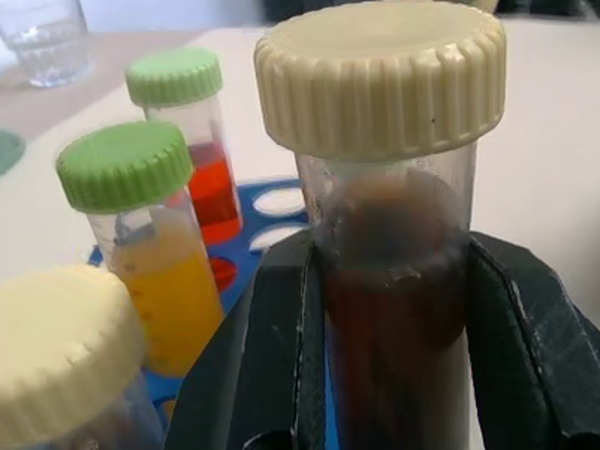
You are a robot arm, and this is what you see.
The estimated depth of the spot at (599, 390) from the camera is 6 cm.
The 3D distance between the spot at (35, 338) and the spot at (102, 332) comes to 1 cm.
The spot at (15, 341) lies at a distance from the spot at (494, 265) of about 8 cm.
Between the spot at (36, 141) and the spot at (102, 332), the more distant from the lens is the spot at (36, 141).
